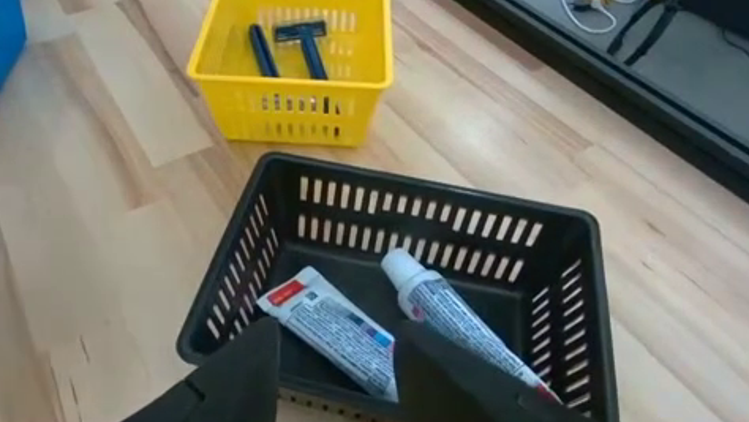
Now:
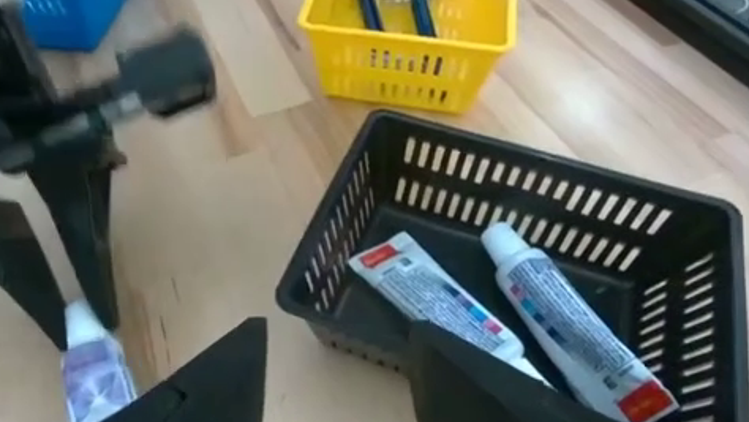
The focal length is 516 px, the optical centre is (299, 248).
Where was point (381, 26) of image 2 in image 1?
[275, 68]
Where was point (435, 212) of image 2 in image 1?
[337, 244]
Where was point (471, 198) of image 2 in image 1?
[368, 228]
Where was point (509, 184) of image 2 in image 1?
[399, 211]
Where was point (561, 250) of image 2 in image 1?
[456, 268]
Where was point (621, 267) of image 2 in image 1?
[510, 279]
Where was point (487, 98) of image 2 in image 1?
[379, 129]
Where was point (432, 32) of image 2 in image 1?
[322, 72]
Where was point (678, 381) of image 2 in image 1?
[562, 381]
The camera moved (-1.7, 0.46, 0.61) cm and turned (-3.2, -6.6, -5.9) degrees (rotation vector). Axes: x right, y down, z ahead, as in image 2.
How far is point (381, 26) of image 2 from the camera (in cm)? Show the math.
Same point in image 1: (275, 68)
Lens distortion: small
Without the rotation = (275, 68) rotated by (3.2, 6.6, 5.9) degrees = (355, 36)
Shift in x = 355 - 381 = -26 px
Pixels from centre = 355 - 299 = 56 px
Depth = (focal length * move right - pixels from centre * move ahead) / shift = (516 * (-1.7) - 56 * 0.61) / (-26) = (-877.2 - 34.16) / (-26) = -911.36 / (-26) = 35.1 cm
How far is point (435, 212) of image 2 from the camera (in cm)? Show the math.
Same point in image 1: (337, 244)
Lens distortion: small
Without the rotation = (337, 244) rotated by (3.2, 6.6, 5.9) degrees = (399, 222)
Shift in x = 399 - 435 = -36 px
Pixels from centre = 399 - 299 = 100 px
Depth = (focal length * move right - pixels from centre * move ahead) / shift = (516 * (-1.7) - 100 * 0.61) / (-36) = (-877.2 - 61) / (-36) = -938.2 / (-36) = 26.1 cm
